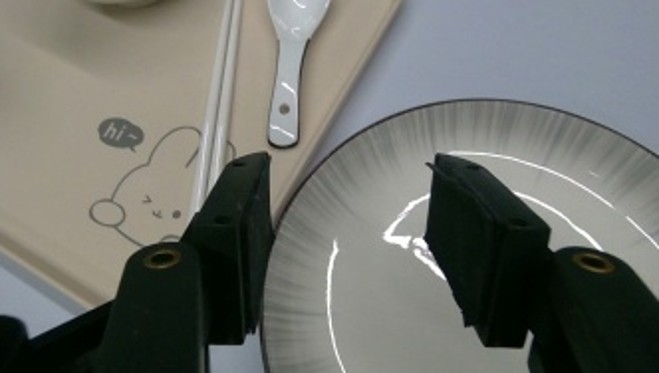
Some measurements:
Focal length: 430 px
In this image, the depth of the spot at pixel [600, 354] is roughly 54mm.
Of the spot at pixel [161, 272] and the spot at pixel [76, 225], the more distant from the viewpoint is the spot at pixel [76, 225].
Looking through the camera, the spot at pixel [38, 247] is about 220mm away.
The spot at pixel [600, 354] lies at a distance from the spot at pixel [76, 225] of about 238mm.
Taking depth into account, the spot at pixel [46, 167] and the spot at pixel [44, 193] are 17mm apart.
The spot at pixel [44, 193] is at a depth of 234mm.
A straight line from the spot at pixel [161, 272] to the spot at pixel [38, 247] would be 199mm long.
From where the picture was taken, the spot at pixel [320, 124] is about 233mm away.
